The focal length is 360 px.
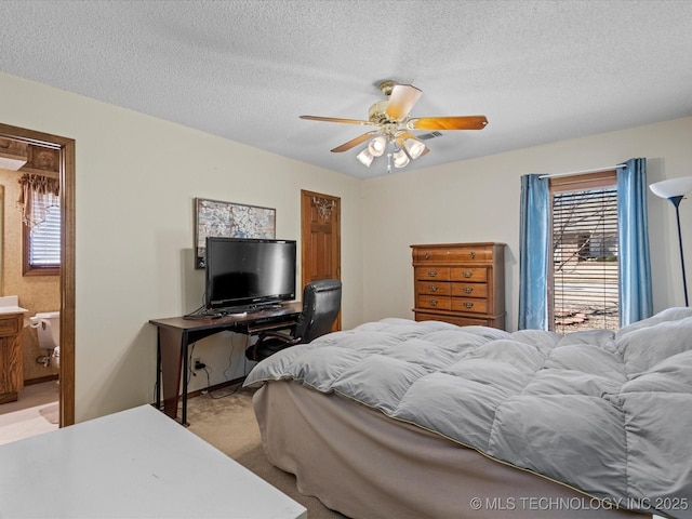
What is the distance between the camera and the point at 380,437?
1560 millimetres

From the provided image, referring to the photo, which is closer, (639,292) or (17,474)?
(17,474)

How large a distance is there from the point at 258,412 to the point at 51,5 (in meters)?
2.41

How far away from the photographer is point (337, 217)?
5023mm

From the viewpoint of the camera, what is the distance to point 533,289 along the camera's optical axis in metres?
3.80

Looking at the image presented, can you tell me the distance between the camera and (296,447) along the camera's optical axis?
1955mm

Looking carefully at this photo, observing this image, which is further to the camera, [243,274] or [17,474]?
[243,274]

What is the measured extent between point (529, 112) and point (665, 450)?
2.74 meters

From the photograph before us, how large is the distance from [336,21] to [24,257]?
13.7 feet

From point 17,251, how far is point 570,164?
5.90 metres

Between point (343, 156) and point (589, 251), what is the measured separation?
2.84 m

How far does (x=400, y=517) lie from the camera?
1510 mm

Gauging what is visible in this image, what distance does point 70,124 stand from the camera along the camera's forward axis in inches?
106

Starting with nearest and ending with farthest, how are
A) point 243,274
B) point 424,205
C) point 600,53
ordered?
point 600,53
point 243,274
point 424,205

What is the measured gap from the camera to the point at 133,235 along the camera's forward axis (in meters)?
3.04

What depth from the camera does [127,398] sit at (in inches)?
117

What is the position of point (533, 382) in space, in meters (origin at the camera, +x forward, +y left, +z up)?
(1.56, -0.81, -0.53)

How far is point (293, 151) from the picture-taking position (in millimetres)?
4082

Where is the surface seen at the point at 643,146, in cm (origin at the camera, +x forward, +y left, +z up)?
(333, -275, 104)

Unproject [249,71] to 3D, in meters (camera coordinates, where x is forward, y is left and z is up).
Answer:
(2.38, 0.64, 1.24)

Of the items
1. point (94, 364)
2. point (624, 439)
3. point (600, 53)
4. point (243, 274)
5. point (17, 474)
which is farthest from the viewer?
point (243, 274)

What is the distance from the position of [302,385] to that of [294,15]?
75.2 inches

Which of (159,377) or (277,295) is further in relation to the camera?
(277,295)
